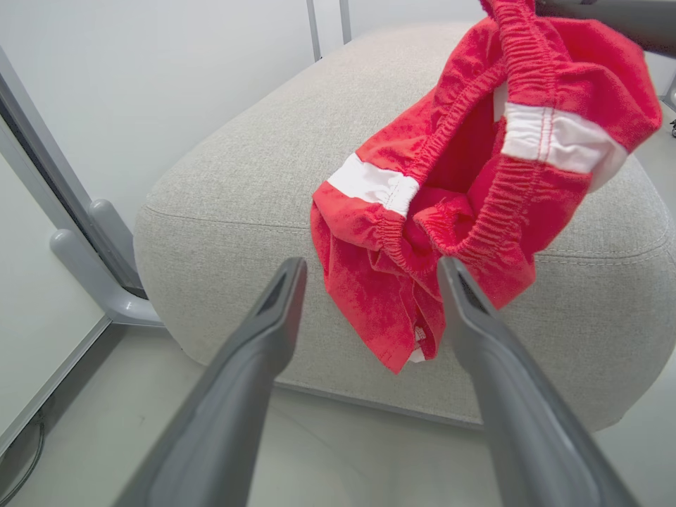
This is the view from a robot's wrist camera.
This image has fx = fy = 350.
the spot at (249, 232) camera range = 32 cm
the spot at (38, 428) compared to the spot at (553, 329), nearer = the spot at (553, 329)
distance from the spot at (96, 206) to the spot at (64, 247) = 8 cm
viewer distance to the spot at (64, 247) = 54 cm
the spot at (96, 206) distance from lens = 59 cm
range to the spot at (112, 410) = 58 cm
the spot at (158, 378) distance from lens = 61 cm
